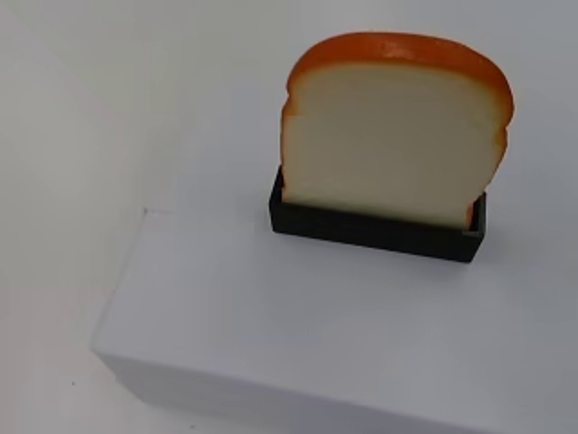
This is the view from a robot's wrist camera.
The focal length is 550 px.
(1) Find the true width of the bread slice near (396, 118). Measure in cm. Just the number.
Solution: 10.5
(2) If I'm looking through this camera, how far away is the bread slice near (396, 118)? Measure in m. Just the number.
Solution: 0.256
